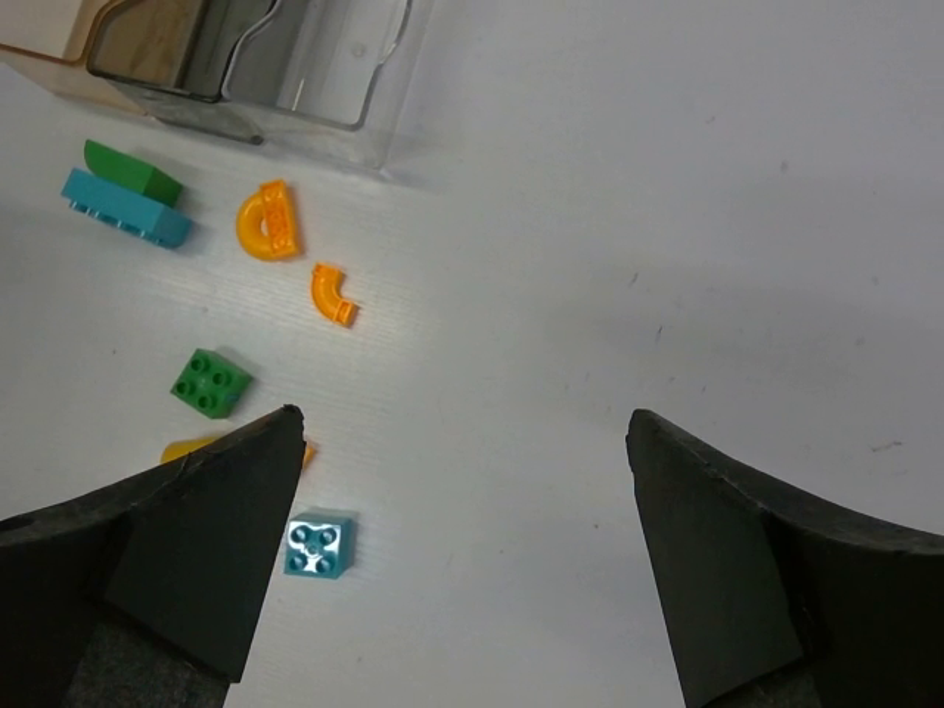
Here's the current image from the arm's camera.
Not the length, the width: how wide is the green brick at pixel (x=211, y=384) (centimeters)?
3.6 cm

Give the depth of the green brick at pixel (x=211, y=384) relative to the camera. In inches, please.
About 13.5 in from the camera.

